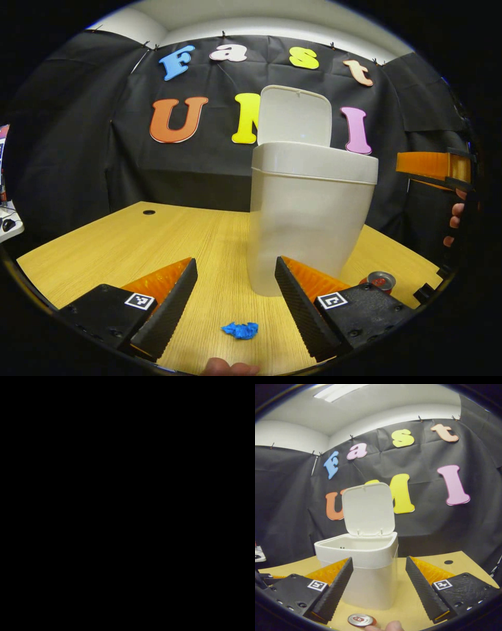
(1) Is the distance from the camera to the spot at (154, 143) smaller than the distance from the camera to the wooden desk near (126, 245)?
Solution: nope
(2) In this picture, how far from the camera is the bin near (307, 219)? Reply in plain English.
Solution: I'd say 0.197 m.
(3) The wooden desk near (126, 245) to the bin near (307, 219), how far? Reply in plain English.
Solution: Looks like 0.397 m.
(4) So how far away from us is the spot at (227, 175) in this picture? Reply in plain English.
Solution: I'd say 0.717 m.
(5) I want the one farther from the camera, the spot at (289, 214) or the spot at (160, 227). Reply in plain English.
Solution: The spot at (160, 227) is the farther one.
